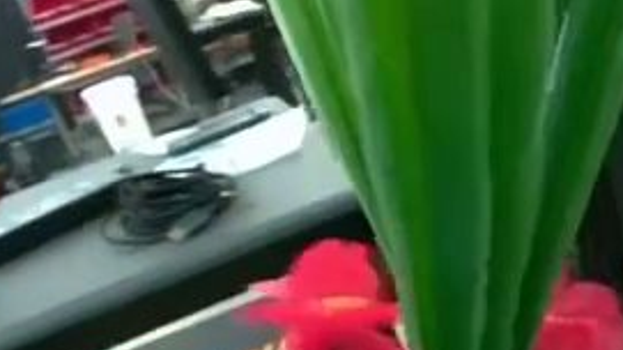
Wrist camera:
How far is the point at (440, 217) from where the picture was taken? Reply in plain English. The estimated depth of the point at (440, 217) from the camera is 6.8 cm.
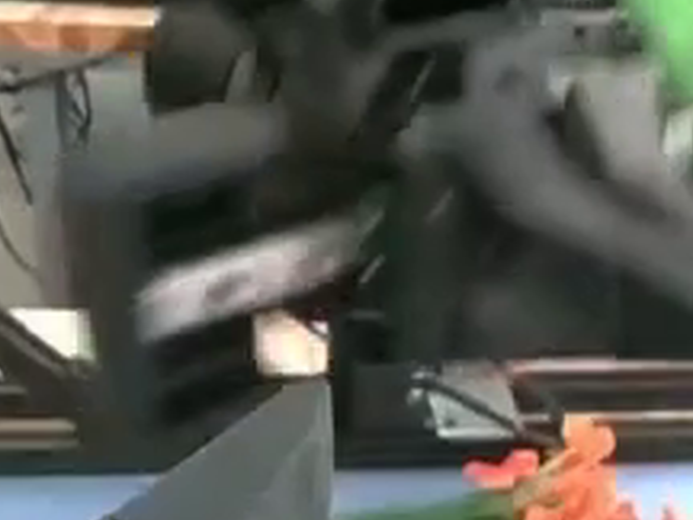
How far is the point at (399, 8) from where the picture was taken? Reply in plain English. The estimated depth of the point at (399, 8) from the camera is 21.9 cm.
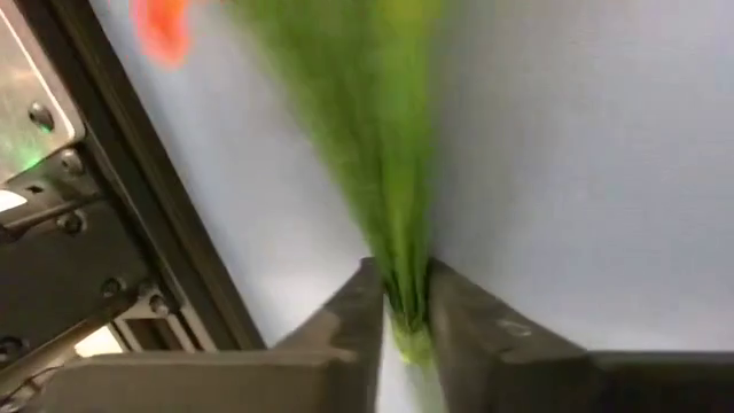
How far is the point at (137, 225) from where the picture was taken? Reply in plain English. The estimated depth of the point at (137, 225) from the camera is 12.5 cm.
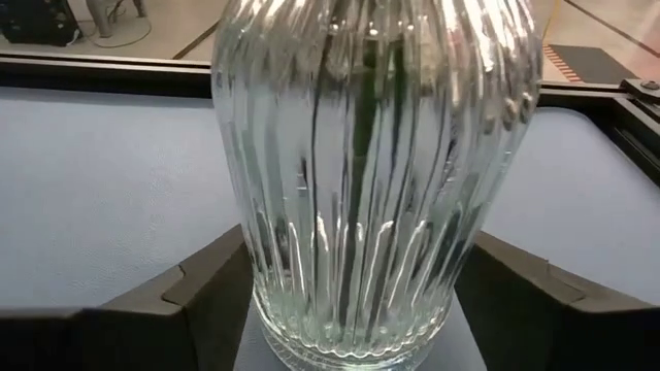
How far is the point at (152, 150) from where the picture was taken? Reply in plain English. The estimated depth of the point at (152, 150) from the camera is 18.5 cm.
